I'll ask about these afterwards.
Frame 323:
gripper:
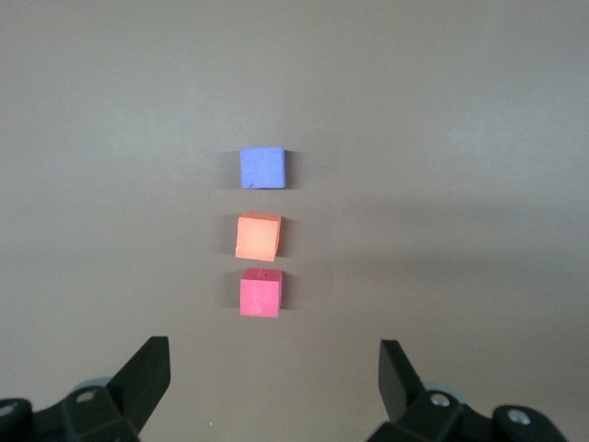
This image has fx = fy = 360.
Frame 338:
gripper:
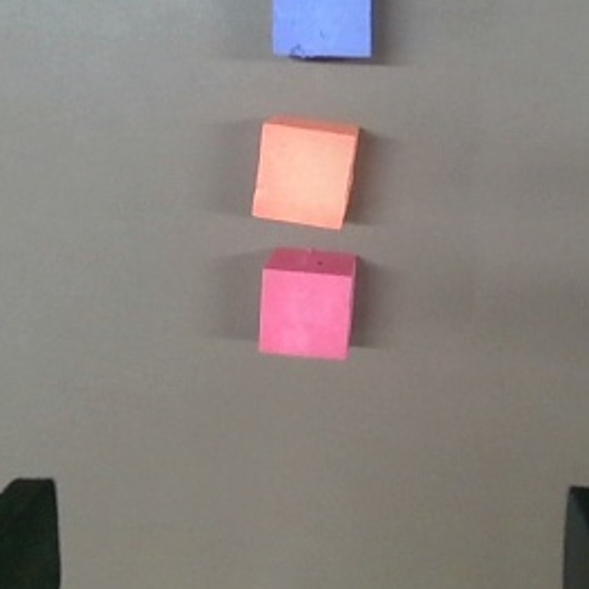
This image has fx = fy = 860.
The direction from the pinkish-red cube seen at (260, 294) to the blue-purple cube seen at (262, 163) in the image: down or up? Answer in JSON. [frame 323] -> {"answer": "up"}
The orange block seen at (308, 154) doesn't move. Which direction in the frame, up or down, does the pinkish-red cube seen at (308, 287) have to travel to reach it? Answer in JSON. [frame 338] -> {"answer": "up"}
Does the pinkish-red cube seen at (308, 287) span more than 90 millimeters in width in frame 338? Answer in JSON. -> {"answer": false}
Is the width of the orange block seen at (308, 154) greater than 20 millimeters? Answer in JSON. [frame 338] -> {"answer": true}
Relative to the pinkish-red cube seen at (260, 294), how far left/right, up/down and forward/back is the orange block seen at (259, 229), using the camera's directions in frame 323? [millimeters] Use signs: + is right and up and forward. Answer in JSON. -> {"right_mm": -1, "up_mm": 100, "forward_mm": -14}
